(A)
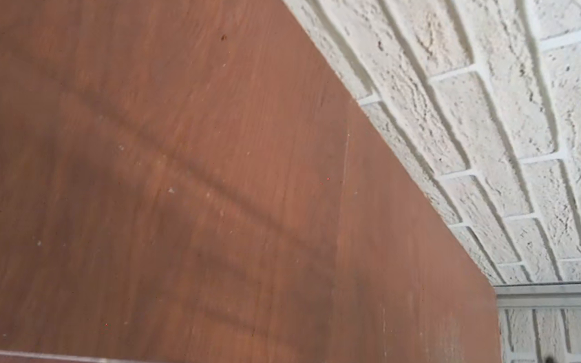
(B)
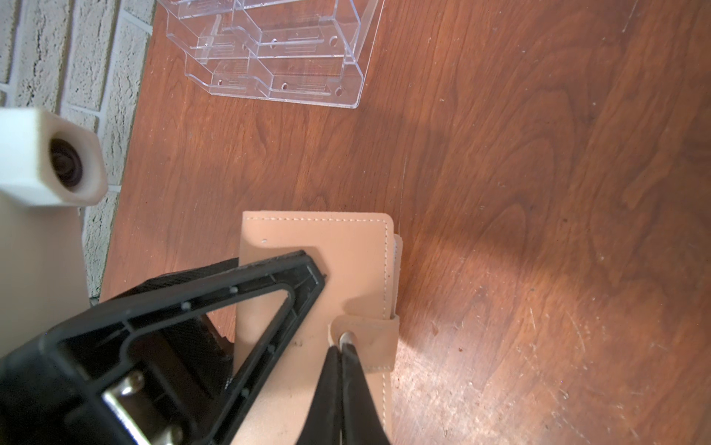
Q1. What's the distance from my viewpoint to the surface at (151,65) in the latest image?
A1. Along the camera's viewing axis, the surface at (151,65) in the latest image is 0.357 m out.

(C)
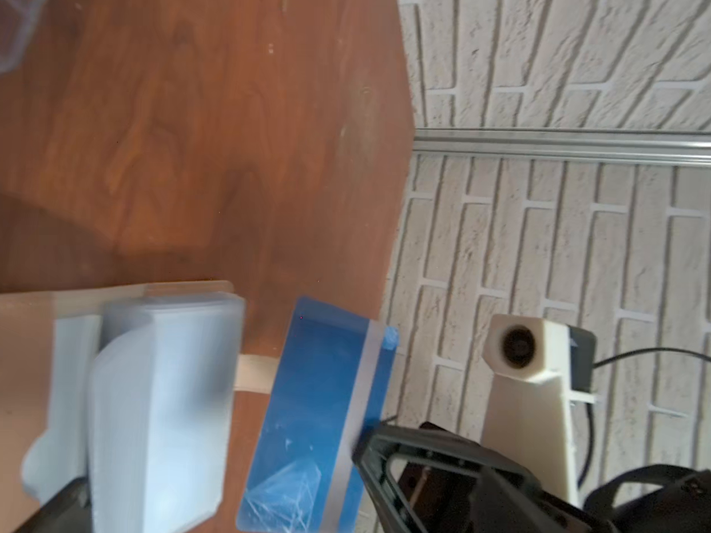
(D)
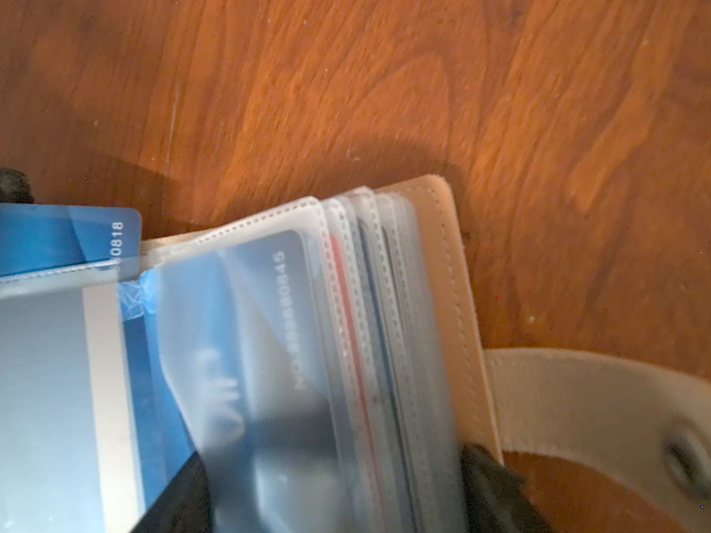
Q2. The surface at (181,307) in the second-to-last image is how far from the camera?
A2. The distance from the camera to the surface at (181,307) in the second-to-last image is 0.138 m.

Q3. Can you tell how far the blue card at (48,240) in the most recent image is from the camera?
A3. The z-distance from the camera to the blue card at (48,240) in the most recent image is 0.100 m.

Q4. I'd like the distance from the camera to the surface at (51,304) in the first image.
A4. Measured from the camera, the surface at (51,304) in the first image is 0.183 m away.

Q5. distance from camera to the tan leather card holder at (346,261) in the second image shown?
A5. The depth at the tan leather card holder at (346,261) in the second image shown is 0.111 m.

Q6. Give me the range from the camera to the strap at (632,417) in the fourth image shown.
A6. From the look of it, the strap at (632,417) in the fourth image shown is 0.089 m from the camera.

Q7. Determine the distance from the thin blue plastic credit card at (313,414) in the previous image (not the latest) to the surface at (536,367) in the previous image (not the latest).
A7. The Euclidean distance from the thin blue plastic credit card at (313,414) in the previous image (not the latest) to the surface at (536,367) in the previous image (not the latest) measures 0.127 m.

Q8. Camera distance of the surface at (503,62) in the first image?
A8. Looking through the camera, the surface at (503,62) in the first image is about 0.384 m away.

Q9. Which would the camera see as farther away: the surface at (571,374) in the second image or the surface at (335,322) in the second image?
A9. Between the surface at (335,322) in the second image and the surface at (571,374) in the second image, the one that lies farther from the camera is the surface at (571,374) in the second image.

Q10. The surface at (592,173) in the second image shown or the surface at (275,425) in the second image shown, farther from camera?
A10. Comparing the surface at (592,173) in the second image shown with the surface at (275,425) in the second image shown, the object at greater depth is the surface at (592,173) in the second image shown.

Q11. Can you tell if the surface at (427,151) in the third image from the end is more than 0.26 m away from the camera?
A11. no

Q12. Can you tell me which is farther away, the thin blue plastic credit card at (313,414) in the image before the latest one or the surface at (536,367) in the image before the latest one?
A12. Seen from the camera, of the thin blue plastic credit card at (313,414) in the image before the latest one and the surface at (536,367) in the image before the latest one the further one is the surface at (536,367) in the image before the latest one.

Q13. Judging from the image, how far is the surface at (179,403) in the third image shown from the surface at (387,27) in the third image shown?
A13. Between the surface at (179,403) in the third image shown and the surface at (387,27) in the third image shown, the distance is 0.431 m.

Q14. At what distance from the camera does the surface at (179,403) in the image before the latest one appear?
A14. Looking through the camera, the surface at (179,403) in the image before the latest one is about 0.142 m away.

